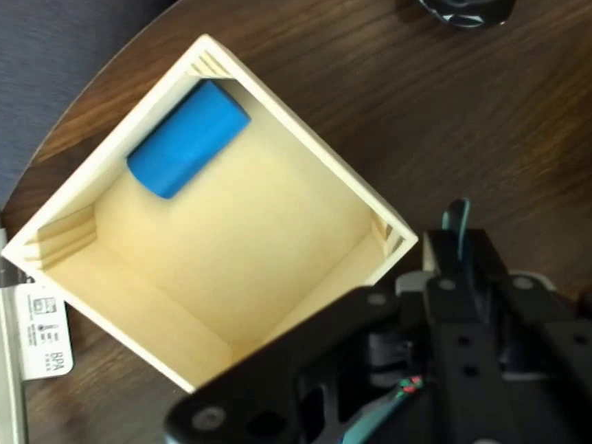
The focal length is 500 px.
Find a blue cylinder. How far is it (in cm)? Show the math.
Location: (189, 137)
Opposite edges: (142, 184), (230, 96)
Apparent span = sqrt((230 - 142)^2 + (184 - 96)^2) = 124 px
True span ≈ 7.0 cm
Distance = focal length * true span / apparent span = 500 * 7.0 / 124 = 28.2 cm
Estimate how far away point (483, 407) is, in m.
0.077
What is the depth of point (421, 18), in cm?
28.5
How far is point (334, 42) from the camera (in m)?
0.284
